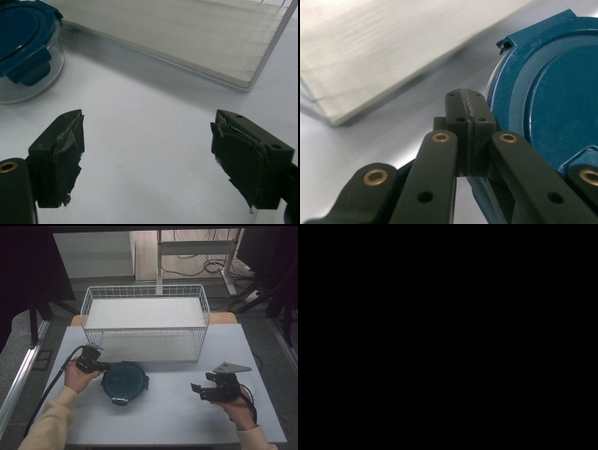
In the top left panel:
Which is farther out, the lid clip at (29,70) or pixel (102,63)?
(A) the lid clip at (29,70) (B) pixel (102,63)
B
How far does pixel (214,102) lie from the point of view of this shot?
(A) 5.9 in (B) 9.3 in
B
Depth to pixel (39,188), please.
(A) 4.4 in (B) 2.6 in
B
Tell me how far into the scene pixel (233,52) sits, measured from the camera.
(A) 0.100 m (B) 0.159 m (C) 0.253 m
C
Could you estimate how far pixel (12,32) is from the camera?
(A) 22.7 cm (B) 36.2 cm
A
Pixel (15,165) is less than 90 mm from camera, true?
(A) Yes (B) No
A
